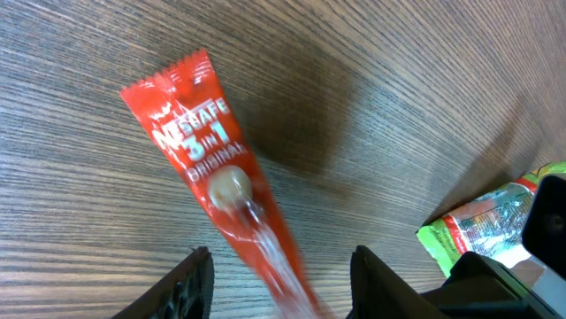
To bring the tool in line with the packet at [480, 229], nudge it right.
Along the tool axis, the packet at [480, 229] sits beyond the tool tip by 0.130 metres.
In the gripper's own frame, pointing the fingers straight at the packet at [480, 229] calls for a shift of 0.175 metres right and 0.094 metres down.
